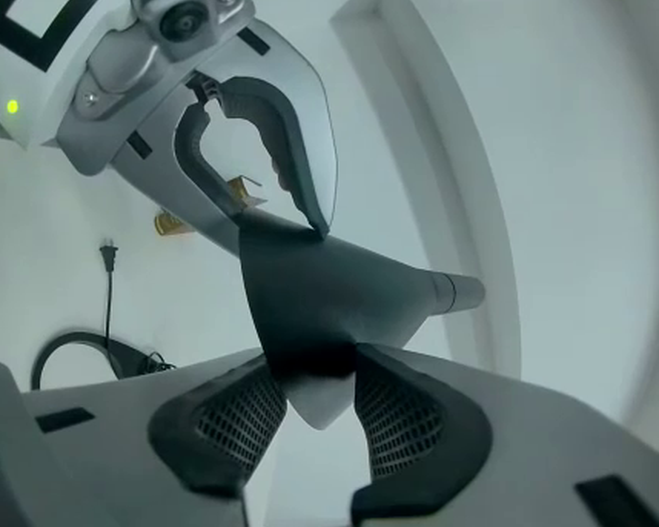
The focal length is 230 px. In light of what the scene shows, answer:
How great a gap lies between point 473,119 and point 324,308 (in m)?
0.52

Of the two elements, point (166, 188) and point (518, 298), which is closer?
point (166, 188)

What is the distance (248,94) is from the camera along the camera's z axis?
0.09 meters

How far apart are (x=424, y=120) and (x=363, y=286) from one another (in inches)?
24.13

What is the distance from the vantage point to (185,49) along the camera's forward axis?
0.06 m

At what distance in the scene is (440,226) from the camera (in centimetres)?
60.0

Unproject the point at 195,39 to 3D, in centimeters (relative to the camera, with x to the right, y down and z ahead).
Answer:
(-5.4, -8.7, 5.9)

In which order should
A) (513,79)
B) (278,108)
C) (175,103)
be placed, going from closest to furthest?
1. (175,103)
2. (278,108)
3. (513,79)

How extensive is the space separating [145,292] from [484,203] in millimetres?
748

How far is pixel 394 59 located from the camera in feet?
1.58

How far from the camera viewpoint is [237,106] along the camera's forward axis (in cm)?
10.4

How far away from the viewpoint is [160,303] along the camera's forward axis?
384mm

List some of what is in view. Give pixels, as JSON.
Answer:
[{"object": "black cable", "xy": [109, 306]}]

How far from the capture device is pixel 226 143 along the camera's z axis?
52.4 cm

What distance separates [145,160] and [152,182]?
0.033ft

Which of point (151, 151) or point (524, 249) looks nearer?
point (151, 151)

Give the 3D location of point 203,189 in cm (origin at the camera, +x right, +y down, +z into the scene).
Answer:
(-5.9, -3.3, 9.7)

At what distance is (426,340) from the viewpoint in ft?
2.24
